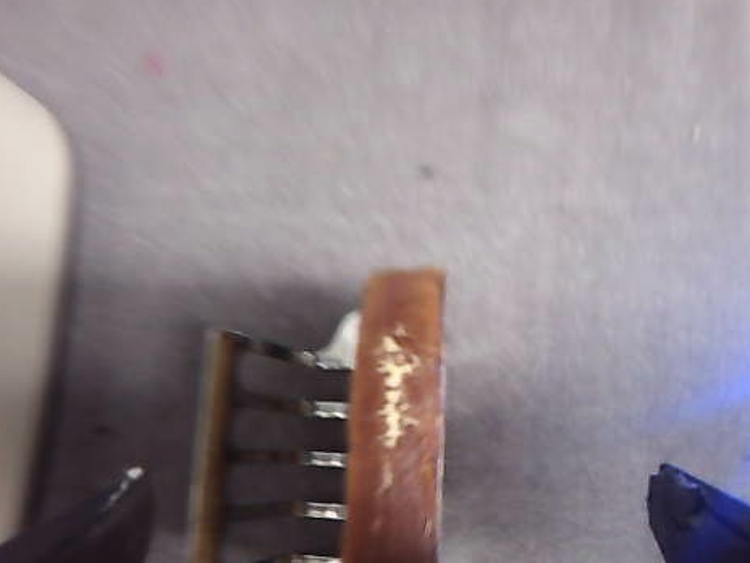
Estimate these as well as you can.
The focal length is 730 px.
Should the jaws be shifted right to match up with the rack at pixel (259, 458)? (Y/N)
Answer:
N
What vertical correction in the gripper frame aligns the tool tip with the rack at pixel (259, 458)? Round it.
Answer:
down: 0.07 metres
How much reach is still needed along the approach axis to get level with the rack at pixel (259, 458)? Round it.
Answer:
0.14 metres
